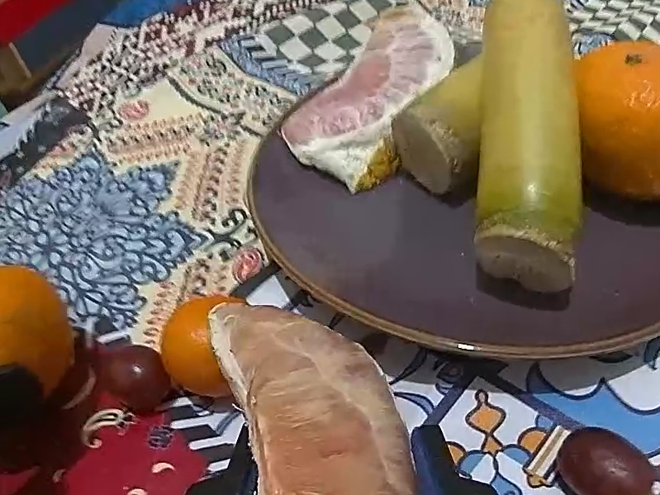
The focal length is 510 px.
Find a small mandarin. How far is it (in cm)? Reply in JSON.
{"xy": [187, 353], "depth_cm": 14.2}
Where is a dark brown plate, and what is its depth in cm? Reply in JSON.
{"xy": [377, 249], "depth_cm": 17.6}
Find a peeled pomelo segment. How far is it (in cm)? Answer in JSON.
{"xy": [319, 431], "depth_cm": 10.1}
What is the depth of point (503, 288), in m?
0.153
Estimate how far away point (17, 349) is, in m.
0.126
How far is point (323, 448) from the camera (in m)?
0.098
